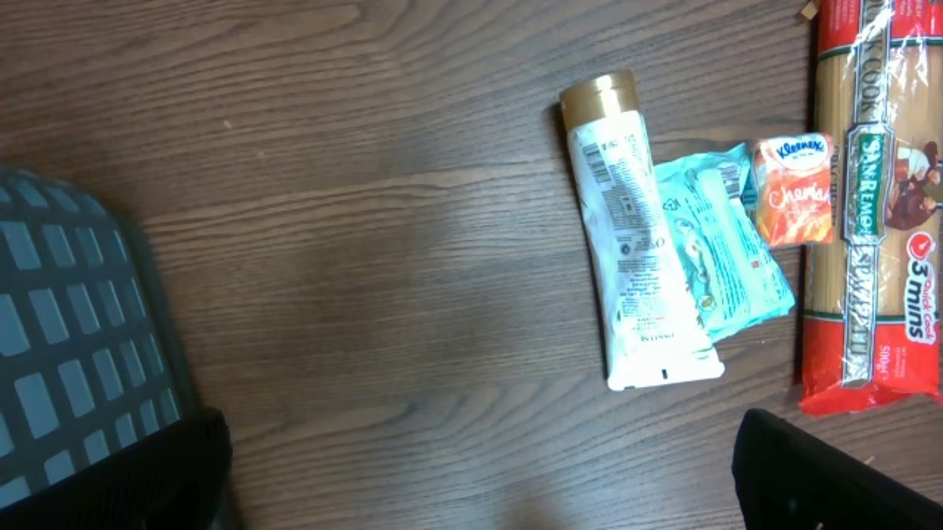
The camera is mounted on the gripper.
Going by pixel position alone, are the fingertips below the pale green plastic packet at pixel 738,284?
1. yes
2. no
1. yes
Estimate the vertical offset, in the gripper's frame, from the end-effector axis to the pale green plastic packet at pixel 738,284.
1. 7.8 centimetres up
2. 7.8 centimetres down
2. 7.8 centimetres down
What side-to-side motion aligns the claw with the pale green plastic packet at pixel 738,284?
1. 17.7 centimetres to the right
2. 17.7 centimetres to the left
1. 17.7 centimetres to the right
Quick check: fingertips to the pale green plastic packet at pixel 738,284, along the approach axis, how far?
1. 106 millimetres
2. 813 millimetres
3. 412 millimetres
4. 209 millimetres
4. 209 millimetres
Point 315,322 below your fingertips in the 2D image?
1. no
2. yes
1. no
